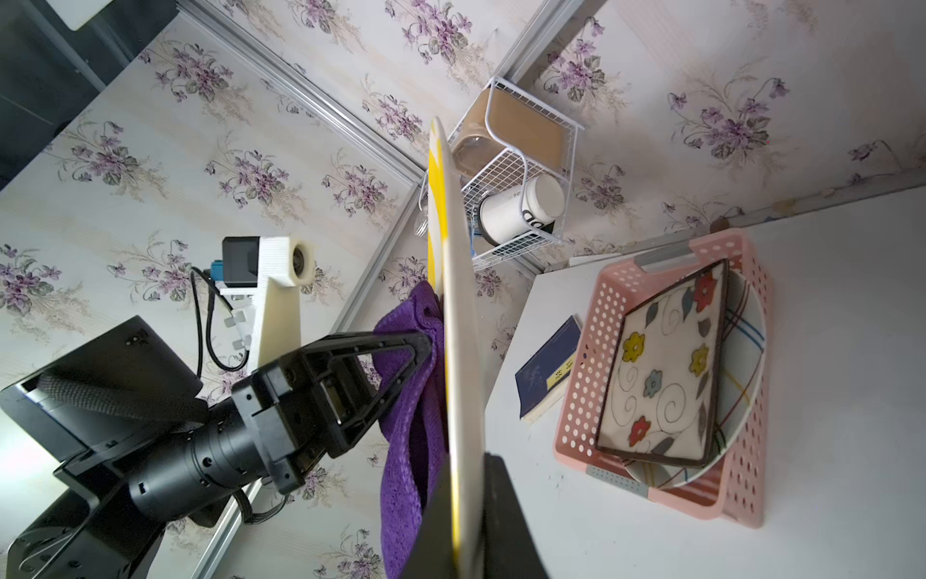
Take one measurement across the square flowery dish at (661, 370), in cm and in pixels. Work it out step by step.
True size ≈ 21.4 cm
Opposite edges: (650, 461), (672, 284)
Apparent size = √((672 - 650)² + (461 - 284)²) = 178 px
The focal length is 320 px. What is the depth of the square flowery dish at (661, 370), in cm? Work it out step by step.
Distance = focal length × true size / apparent size = 320 × 21.4 / 178 = 38.5 cm
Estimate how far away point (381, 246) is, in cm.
74.4
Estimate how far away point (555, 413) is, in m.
0.591
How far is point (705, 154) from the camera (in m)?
0.459
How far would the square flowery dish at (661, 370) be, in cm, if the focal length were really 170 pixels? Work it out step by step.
Distance = focal length × true size / apparent size = 170 × 21.4 / 178 = 20.4 cm
